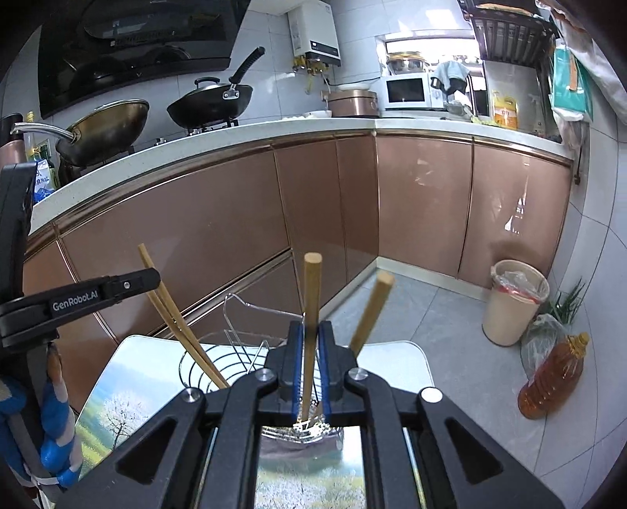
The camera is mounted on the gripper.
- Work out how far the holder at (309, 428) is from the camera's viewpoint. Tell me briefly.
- The distance from the camera to the holder at (309, 428) is 18.6 cm.
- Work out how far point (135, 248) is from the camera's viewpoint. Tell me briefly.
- The distance from the camera to point (135, 248) is 39.8 cm.
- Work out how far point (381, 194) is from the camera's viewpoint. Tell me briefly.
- The distance from the camera to point (381, 194) is 109.3 cm.
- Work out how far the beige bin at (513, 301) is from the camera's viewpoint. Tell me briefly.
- The distance from the camera to the beige bin at (513, 301) is 61.2 cm.
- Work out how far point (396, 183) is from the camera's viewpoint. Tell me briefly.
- The distance from the camera to point (396, 183) is 101.4 cm.
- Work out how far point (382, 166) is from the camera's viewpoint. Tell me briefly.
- The distance from the camera to point (382, 166) is 101.9 cm.
